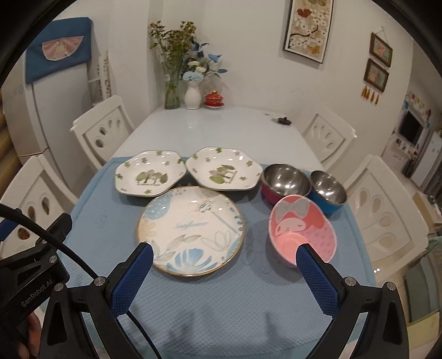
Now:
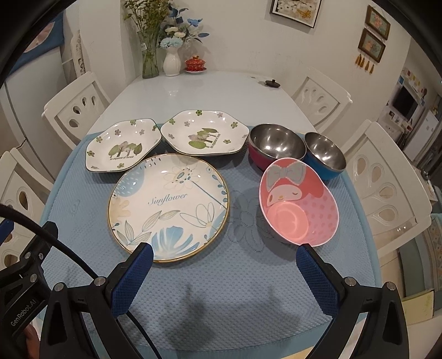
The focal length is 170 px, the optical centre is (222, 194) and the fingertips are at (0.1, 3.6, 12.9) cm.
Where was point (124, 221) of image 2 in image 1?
[151, 240]
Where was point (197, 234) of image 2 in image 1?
[215, 255]
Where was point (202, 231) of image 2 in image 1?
[220, 253]
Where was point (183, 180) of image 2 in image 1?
[205, 210]
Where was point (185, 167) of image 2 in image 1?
[206, 199]
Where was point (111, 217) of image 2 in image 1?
[140, 235]
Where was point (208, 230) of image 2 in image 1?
[225, 253]
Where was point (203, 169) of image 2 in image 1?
[222, 202]
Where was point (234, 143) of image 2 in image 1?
[249, 180]
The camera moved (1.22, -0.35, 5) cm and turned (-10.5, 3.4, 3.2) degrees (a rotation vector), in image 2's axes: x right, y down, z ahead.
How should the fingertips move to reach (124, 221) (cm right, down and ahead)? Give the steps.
In image 1: (151, 240)
Lens distortion: too large to triangulate
Depth by eye: about 23.2 cm
Right of the camera: about -15.4 cm
Down from the camera: about 4.1 cm
From the fingertips = (right, down, depth) - fingertips = (-15.4, 4.1, 23.2) - (0.1, 3.6, 12.9) = (-15.5, 0.5, 10.3) cm
Between the fingers? no
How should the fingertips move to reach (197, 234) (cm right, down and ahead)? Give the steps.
In image 1: (215, 255)
Lens distortion: too large to triangulate
Depth by eye: about 23.7 cm
Right of the camera = (x - centre x) * depth / focal length = (197 - 222) * 23.7 / 170 = -3.5 cm
Down from the camera = (y - centre y) * depth / focal length = (234 - 194) * 23.7 / 170 = 5.6 cm
From the fingertips = (right, down, depth) - fingertips = (-3.5, 5.6, 23.7) - (0.1, 3.6, 12.9) = (-3.6, 2.0, 10.8) cm
Between the fingers? no
